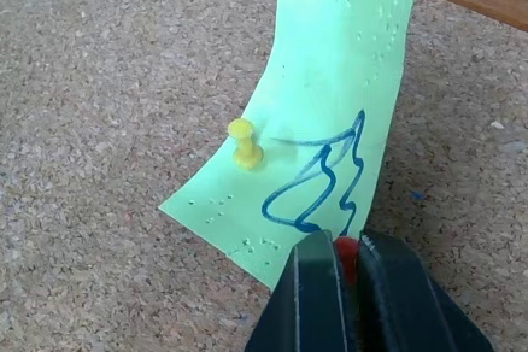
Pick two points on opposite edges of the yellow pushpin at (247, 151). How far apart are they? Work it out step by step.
Real size ~ 1.4 cm
Edge pixels: (239, 119), (252, 169)
Size in pixels = sqrt((252 - 239)**2 + (169 - 119)**2) = 52 px
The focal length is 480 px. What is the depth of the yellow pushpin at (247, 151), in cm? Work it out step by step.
Depth = focal length * real size / size in pixels = 480 * 1.4 / 52 = 12.9 cm
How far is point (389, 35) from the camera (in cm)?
10.8
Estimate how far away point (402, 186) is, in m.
0.12
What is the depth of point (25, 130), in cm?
13.6
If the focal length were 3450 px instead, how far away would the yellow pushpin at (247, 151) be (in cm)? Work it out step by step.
Depth = focal length * real size / size in pixels = 3450 * 1.4 / 52 = 92.9 cm
